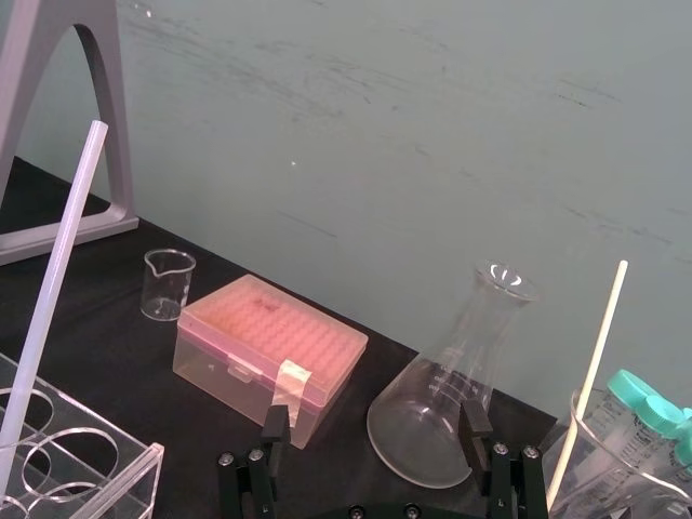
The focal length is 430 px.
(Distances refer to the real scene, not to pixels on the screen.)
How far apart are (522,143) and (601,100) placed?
103mm

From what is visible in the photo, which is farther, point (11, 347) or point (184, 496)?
point (11, 347)

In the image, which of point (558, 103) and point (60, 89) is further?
point (60, 89)

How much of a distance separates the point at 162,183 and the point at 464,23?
0.575 m

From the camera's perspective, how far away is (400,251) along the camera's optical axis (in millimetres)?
684

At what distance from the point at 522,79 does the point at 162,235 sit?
49.0 cm

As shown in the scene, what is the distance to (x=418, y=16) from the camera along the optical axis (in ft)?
1.868

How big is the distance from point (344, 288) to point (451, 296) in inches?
7.14

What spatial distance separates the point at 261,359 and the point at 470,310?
0.136 m

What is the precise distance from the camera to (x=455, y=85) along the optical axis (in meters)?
0.581

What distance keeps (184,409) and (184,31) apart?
63.6 cm

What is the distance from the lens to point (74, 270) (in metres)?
0.374

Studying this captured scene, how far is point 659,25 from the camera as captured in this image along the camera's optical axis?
49.3 centimetres

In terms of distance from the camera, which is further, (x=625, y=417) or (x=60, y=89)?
(x=60, y=89)

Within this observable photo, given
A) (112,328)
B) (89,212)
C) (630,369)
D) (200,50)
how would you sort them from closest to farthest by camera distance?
(112,328) → (89,212) → (630,369) → (200,50)

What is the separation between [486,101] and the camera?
0.575 meters

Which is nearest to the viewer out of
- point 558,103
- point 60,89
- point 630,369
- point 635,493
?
point 635,493

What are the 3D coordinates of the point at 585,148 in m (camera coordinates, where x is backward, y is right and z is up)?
(-0.555, 0.309, 0.155)

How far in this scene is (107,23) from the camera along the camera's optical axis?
336 millimetres

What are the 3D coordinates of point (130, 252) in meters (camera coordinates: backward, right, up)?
(-0.427, -0.222, 0.014)

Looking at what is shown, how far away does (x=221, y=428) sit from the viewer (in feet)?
0.932

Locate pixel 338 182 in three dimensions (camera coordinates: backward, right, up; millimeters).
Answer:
(-679, -18, 134)

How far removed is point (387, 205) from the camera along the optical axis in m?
0.666
